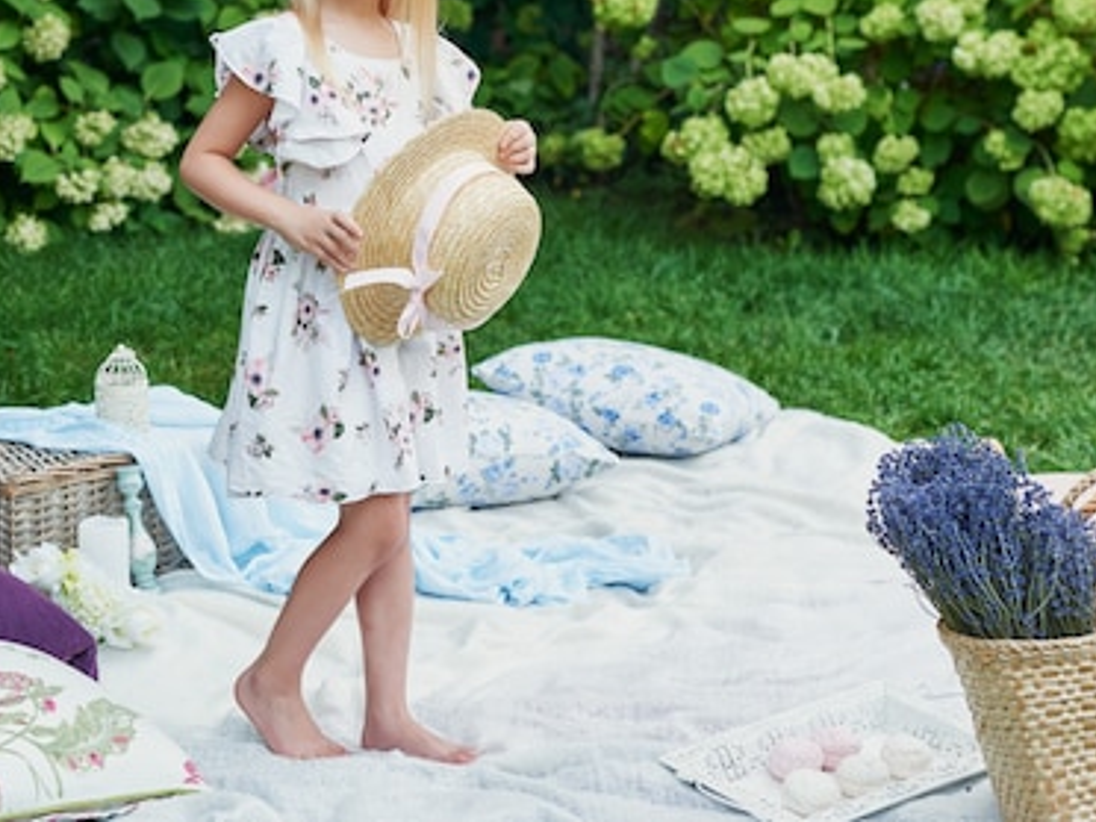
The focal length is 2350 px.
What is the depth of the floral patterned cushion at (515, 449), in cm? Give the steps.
Opposite edges: (415, 502), (617, 459)
True span ≈ 40.4 cm
Span in pixels = √((617 − 415)² + (502 − 459)²) = 207 px
Distance = focal length × true span / span in pixels = 2350 × 40.4 / 207 = 458.6 cm
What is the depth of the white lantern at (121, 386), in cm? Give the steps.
Opposite edges: (121, 342), (121, 426)
True span ≈ 15.2 cm
Span in pixels = 426 − 342 = 84 px
Distance = focal length × true span / span in pixels = 2350 × 15.2 / 84 = 425.2 cm
